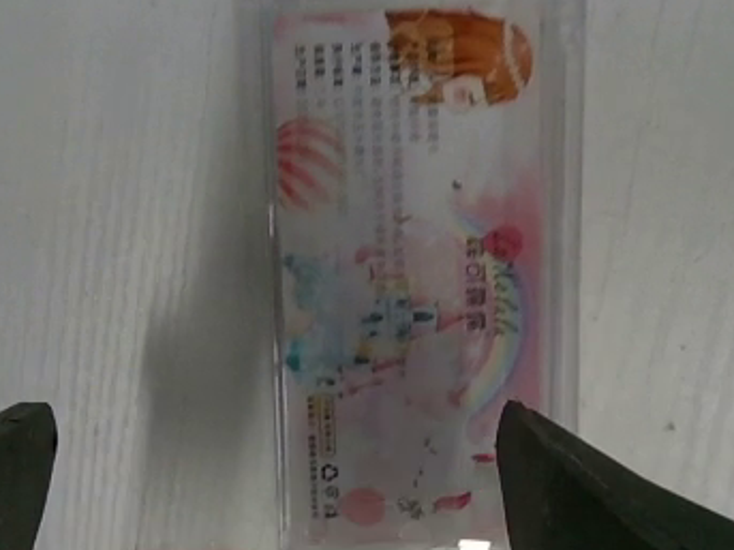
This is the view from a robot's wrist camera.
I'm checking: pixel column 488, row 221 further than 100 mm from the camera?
Yes

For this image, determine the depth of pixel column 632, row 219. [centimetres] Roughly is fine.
About 18 cm from the camera.

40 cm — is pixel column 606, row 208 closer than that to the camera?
Yes

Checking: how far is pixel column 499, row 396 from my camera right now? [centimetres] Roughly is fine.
17 cm, roughly.

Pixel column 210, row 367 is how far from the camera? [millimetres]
Its depth is about 182 mm.

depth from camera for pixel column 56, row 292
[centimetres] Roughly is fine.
It's roughly 18 cm from the lens.

